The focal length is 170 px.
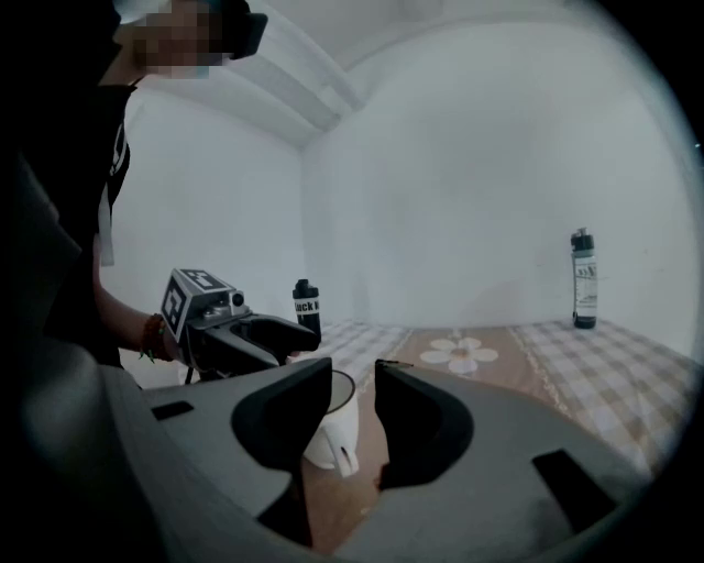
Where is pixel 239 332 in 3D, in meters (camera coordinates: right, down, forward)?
(-0.128, 0.062, 0.161)

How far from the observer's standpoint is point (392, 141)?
0.583m

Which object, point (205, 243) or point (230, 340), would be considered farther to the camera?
point (205, 243)

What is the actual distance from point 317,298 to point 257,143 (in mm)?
934

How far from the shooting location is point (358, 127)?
66.9cm

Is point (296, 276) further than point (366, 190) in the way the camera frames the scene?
Yes

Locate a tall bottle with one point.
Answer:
(583, 280)

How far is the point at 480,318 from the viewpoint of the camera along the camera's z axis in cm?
45.1

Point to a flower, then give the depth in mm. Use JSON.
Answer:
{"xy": [460, 351], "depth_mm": 334}

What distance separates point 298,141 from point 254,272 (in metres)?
0.890

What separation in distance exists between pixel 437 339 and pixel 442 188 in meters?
0.499

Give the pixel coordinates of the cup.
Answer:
[330,429]

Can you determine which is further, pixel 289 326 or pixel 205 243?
pixel 205 243

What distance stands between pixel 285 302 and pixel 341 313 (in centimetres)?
28.2

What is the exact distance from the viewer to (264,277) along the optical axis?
71.1 centimetres

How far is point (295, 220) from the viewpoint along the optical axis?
0.868m

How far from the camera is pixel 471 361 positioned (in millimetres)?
282

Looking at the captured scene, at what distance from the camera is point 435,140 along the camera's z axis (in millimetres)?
487

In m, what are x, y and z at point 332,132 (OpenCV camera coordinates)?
(-0.114, -0.828, 0.760)

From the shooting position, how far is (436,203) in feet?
1.691
